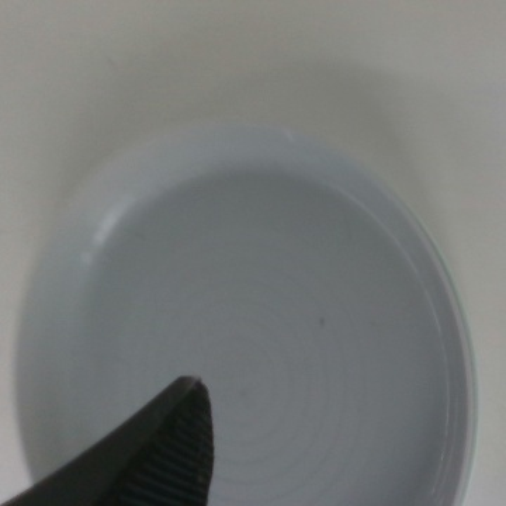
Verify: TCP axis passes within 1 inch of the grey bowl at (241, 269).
No
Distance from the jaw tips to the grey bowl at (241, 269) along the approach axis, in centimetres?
~12.5 centimetres
